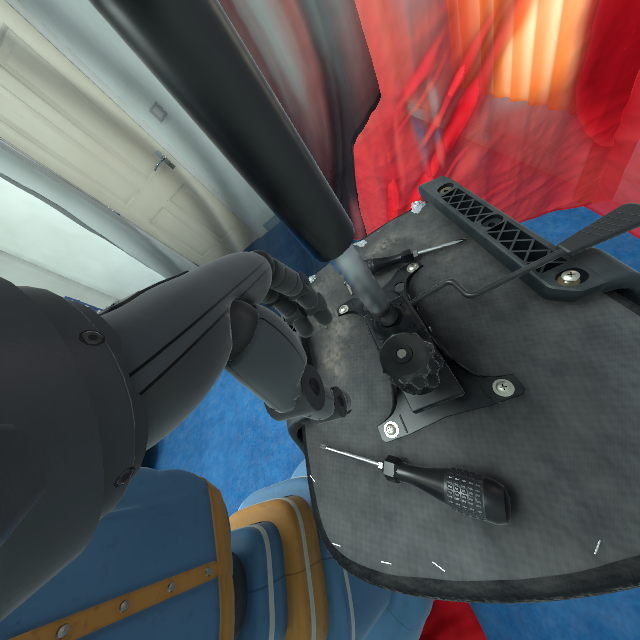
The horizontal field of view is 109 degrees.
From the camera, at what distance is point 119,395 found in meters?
0.046

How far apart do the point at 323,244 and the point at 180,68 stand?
108 millimetres

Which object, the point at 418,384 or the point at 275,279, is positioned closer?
the point at 275,279

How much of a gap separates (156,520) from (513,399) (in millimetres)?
481

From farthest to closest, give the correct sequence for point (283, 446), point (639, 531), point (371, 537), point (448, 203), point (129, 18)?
point (283, 446), point (448, 203), point (371, 537), point (639, 531), point (129, 18)

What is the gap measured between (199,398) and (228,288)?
0.039 meters

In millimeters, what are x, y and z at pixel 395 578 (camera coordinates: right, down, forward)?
(73, 249, 218)

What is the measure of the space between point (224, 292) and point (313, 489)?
1.039ft

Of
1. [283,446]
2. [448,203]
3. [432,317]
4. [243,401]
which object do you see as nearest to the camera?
[432,317]

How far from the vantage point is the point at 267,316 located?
0.090 metres

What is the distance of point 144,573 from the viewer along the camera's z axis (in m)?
0.280

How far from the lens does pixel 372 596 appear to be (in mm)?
547

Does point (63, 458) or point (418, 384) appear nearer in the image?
point (63, 458)

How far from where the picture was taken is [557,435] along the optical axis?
0.201m

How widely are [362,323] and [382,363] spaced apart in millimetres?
167

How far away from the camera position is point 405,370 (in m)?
0.190

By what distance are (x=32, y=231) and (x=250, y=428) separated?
271.8 cm

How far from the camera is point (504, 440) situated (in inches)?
8.58

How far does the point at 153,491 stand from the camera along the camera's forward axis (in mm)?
344

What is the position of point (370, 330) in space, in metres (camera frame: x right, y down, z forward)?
(0.066, 0.014, 0.297)

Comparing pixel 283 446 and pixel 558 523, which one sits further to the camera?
pixel 283 446

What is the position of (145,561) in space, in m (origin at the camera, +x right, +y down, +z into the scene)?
(-0.221, 0.306, 0.287)

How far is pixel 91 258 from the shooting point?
2357mm
